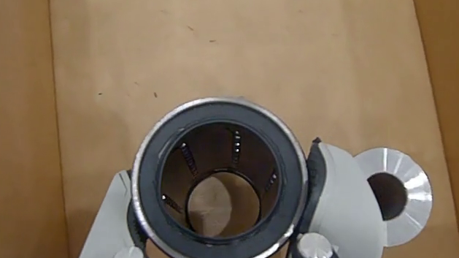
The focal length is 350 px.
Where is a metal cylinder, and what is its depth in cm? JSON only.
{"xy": [231, 184], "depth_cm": 17.8}
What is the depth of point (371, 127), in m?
0.186
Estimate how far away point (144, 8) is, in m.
0.184
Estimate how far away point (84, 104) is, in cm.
17.6
